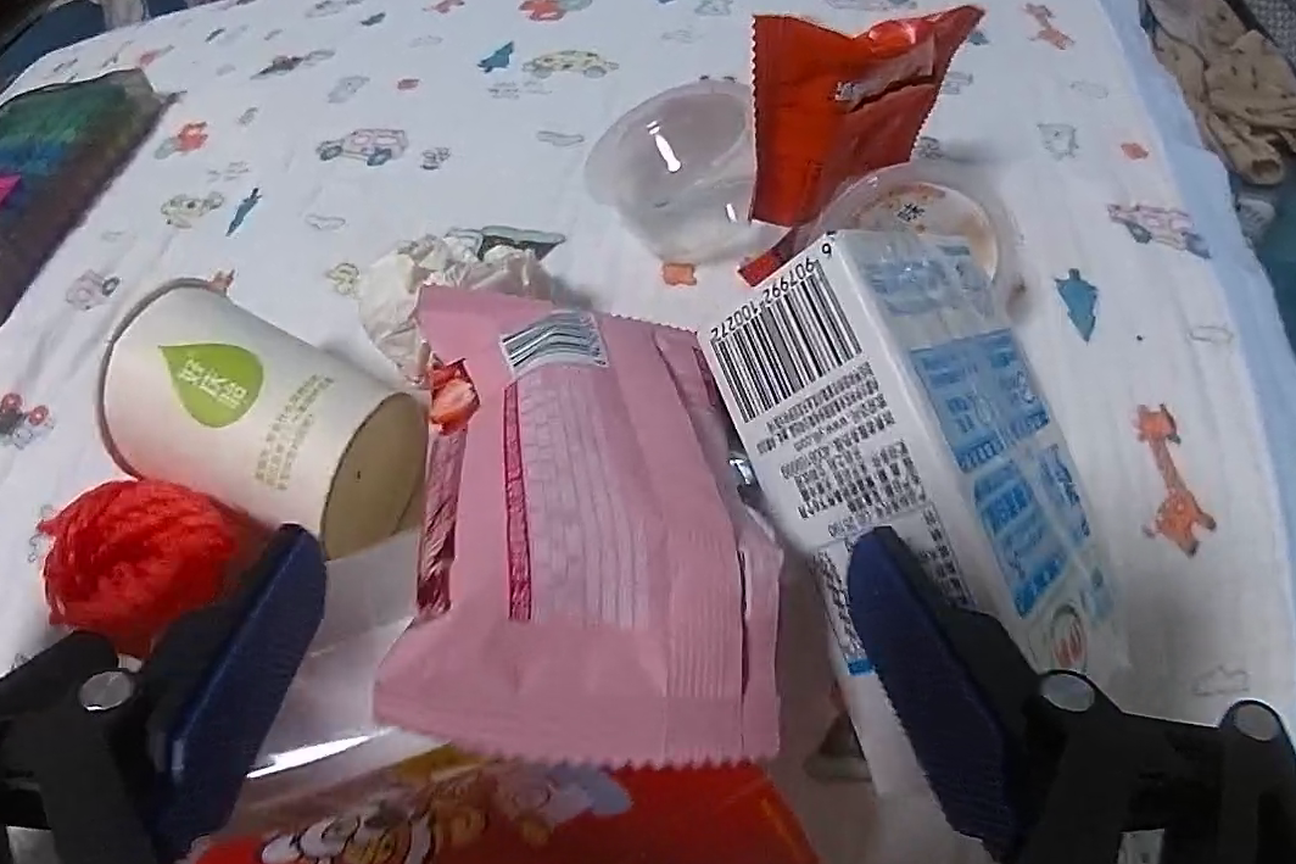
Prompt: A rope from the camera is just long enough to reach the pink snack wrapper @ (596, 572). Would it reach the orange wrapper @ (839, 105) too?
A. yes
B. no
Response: B

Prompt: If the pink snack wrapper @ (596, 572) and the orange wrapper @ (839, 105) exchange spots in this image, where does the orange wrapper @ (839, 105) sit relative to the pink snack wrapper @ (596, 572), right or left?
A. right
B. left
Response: B

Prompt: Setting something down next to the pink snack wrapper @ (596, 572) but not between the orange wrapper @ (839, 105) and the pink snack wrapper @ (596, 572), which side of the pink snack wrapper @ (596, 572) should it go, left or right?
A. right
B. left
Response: B

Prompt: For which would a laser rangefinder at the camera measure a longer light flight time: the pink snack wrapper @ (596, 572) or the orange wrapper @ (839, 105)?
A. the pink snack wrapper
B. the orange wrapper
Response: B

